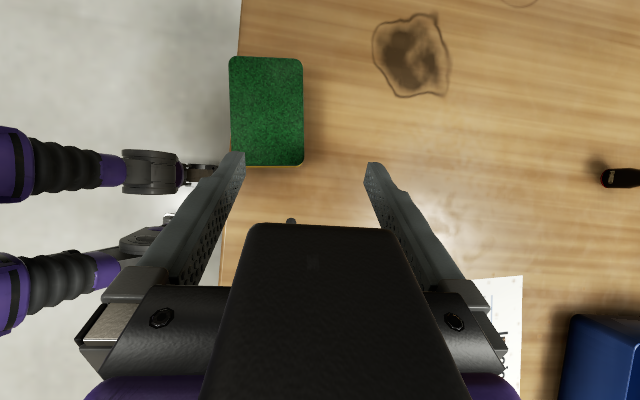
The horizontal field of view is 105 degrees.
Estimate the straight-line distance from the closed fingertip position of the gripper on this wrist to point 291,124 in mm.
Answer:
74

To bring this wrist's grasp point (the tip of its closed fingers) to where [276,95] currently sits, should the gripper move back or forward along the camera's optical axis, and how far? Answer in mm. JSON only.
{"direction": "forward", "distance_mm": 52}

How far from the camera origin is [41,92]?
85.4cm

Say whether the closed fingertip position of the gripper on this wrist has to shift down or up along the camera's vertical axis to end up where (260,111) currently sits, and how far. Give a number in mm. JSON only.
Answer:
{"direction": "up", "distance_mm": 57}

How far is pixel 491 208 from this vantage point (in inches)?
11.29

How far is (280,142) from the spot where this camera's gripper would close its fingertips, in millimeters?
68

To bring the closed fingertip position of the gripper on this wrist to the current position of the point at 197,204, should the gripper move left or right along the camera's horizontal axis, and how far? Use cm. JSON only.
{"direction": "left", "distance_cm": 4.3}

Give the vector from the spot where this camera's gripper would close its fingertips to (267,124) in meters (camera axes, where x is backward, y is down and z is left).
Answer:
(-0.053, -0.046, 0.038)

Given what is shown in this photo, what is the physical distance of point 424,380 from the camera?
2.9cm

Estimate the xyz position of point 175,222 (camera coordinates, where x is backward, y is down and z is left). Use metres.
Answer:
(-0.094, 0.009, 0.055)

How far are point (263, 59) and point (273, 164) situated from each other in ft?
0.300

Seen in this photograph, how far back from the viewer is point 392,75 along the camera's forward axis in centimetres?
26.2

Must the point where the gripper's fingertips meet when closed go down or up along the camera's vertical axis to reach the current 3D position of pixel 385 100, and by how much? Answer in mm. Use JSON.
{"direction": "up", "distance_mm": 85}

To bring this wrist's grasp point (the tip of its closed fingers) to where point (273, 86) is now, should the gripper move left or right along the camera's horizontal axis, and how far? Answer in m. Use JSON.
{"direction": "left", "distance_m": 0.032}

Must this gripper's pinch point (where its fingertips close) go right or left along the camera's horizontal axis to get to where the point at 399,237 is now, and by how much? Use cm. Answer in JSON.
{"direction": "right", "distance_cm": 4.4}

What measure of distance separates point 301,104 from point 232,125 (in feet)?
0.209

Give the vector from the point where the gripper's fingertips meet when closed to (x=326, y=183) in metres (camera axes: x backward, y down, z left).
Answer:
(-0.095, 0.004, -0.016)

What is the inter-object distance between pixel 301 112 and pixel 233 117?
0.060m

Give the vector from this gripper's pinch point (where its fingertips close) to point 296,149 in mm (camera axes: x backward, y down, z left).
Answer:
(-57, -24, 13)

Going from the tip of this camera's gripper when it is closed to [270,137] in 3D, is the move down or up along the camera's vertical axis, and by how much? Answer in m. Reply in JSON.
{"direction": "up", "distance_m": 0.034}
